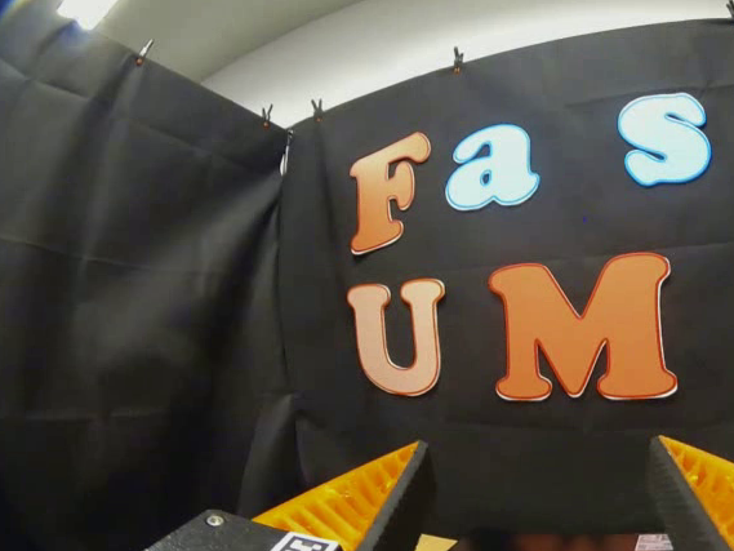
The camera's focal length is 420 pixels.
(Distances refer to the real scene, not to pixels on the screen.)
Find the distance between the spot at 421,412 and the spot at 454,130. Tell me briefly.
About 750 mm, straight-line.
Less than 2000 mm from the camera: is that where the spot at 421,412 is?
yes
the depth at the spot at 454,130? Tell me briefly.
Depth: 962 mm.
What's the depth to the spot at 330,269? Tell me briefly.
That's 1112 mm.
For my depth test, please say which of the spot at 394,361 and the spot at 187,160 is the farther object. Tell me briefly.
It's the spot at 187,160.
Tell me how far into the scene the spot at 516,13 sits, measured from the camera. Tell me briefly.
1318 mm, roughly.
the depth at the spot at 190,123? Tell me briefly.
About 1147 mm.
